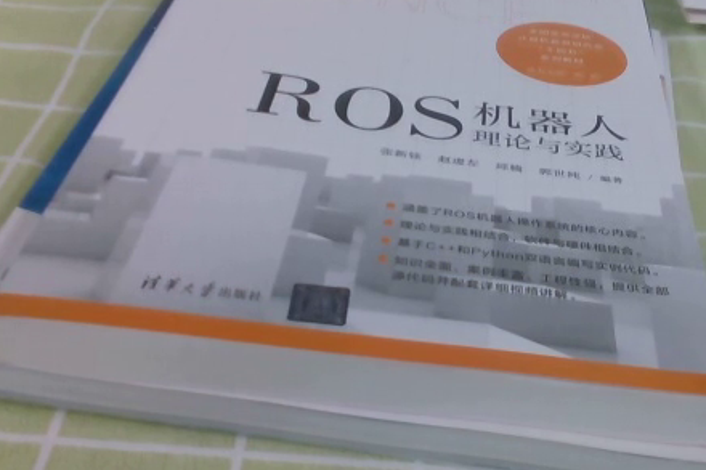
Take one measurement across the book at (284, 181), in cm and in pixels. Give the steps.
Physical size ~ 19.8 cm
Opposite edges: (62, 147), (696, 245)
Size in pixels = sqrt((696 - 62)**2 + (245 - 147)**2) = 642 px
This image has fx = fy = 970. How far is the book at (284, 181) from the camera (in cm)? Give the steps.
Depth = focal length * physical size / size in pixels = 970 * 19.8 / 642 = 29.9 cm
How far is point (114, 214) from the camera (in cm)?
28.0
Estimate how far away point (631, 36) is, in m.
0.38
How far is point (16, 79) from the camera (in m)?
0.39
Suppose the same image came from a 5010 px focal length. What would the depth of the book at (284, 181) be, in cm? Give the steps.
Depth = focal length * physical size / size in pixels = 5010 * 19.8 / 642 = 154.5 cm
